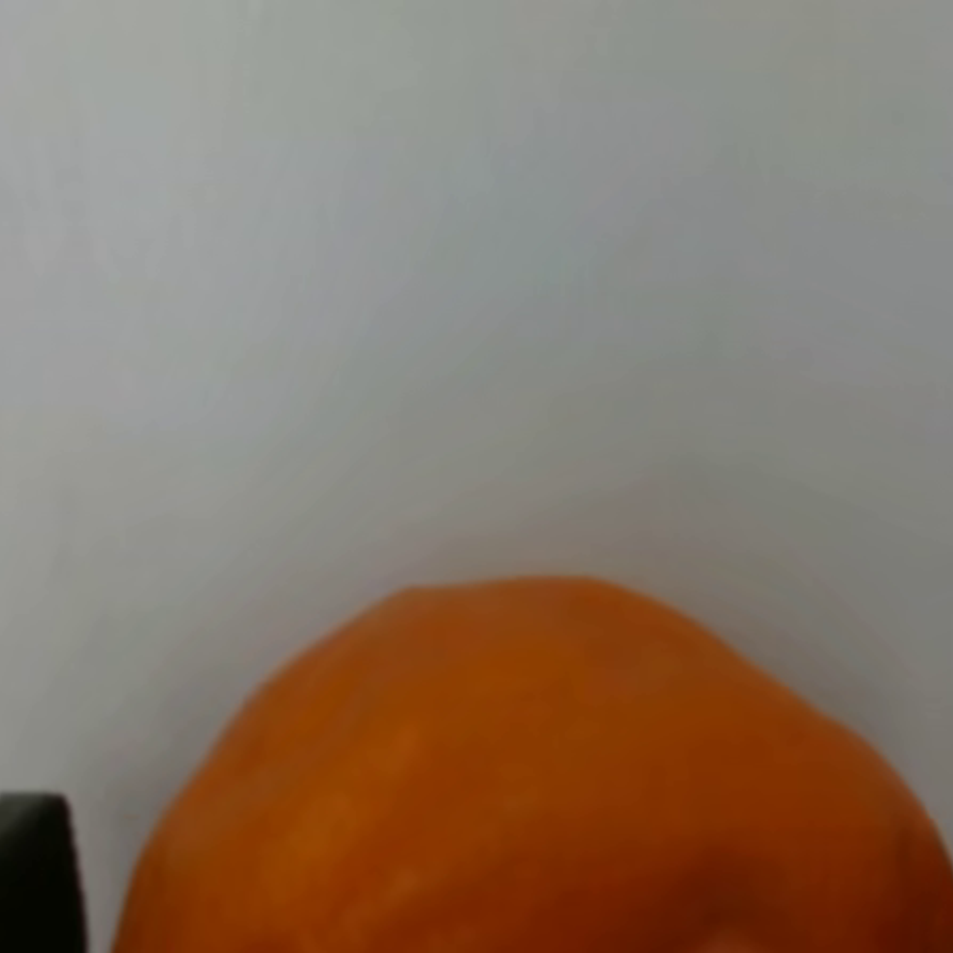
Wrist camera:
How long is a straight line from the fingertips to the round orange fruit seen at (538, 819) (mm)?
31 millimetres from the fingertips.
